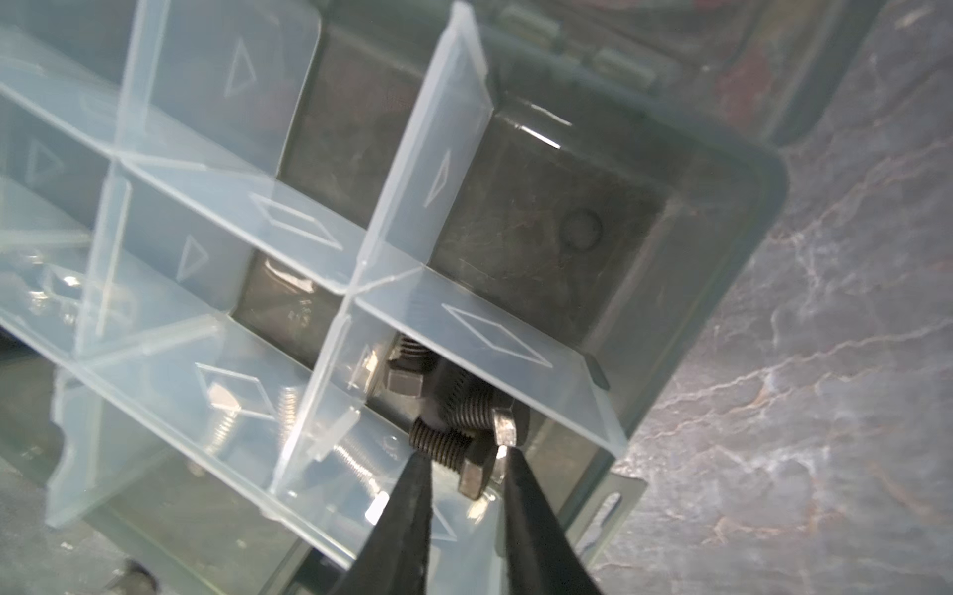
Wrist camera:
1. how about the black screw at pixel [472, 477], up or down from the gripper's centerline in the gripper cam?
down
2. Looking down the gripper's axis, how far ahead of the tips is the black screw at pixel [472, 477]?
15 mm
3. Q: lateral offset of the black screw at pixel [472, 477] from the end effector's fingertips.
right 3 mm
